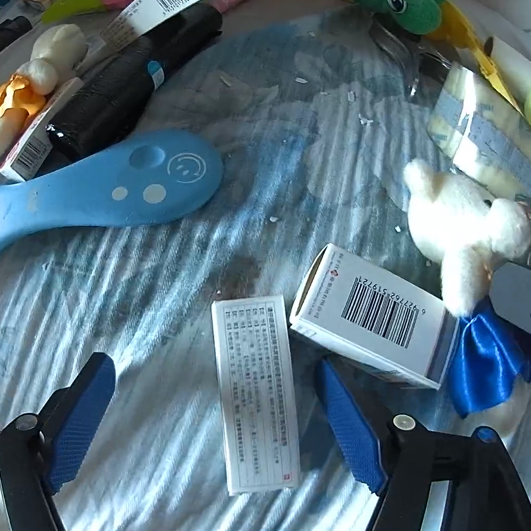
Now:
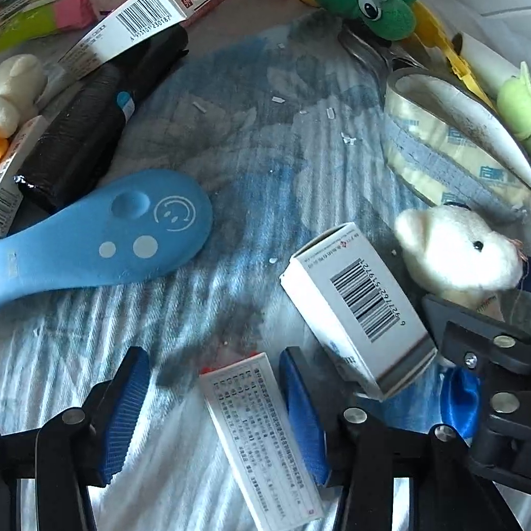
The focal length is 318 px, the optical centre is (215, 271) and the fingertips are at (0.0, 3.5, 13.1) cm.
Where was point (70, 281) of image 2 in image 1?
[82, 219]
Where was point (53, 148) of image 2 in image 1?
[84, 103]
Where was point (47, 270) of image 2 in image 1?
[63, 208]
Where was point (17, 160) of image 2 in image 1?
[50, 113]
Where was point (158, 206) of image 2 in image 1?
[172, 160]
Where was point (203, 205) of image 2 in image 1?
[214, 163]
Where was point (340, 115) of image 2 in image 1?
[360, 99]
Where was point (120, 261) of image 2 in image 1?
[129, 204]
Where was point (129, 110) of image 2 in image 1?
[158, 78]
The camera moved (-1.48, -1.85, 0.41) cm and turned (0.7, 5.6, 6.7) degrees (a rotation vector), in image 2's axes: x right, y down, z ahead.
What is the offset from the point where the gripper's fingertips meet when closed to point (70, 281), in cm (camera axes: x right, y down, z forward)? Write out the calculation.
Match in image 1: (82, 219)
Lens distortion: too large to triangulate
Estimated depth ~ 12.5 cm
Right of the camera ~ -6.1 cm
Down from the camera ~ 0.4 cm
Offset = (right, down, depth) - fingertips = (-6.1, 0.4, 12.5) - (0.0, 3.5, 13.1) = (-6.1, -3.1, -0.6) cm
Between the fingers? no
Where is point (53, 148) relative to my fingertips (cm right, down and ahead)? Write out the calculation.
Match in image 1: (84, 103)
Lens distortion: too large to triangulate
Estimated depth ~ 13.0 cm
Right of the camera ~ -7.7 cm
Down from the camera ~ -5.9 cm
Offset = (right, down, depth) - fingertips = (-7.7, -5.9, 13.0) - (0.0, 3.5, 13.1) = (-7.7, -9.4, -0.1) cm
Between the fingers? no
